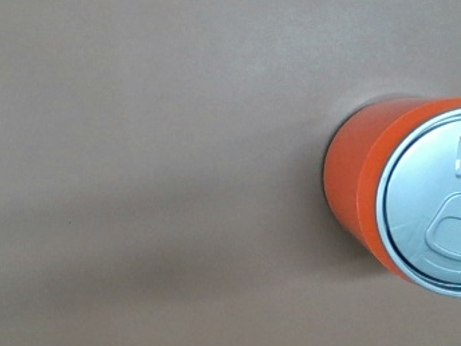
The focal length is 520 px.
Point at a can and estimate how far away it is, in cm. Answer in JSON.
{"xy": [450, 188], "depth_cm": 44.0}
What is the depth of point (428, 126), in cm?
43.4
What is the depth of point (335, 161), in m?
0.585
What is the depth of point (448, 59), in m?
0.624
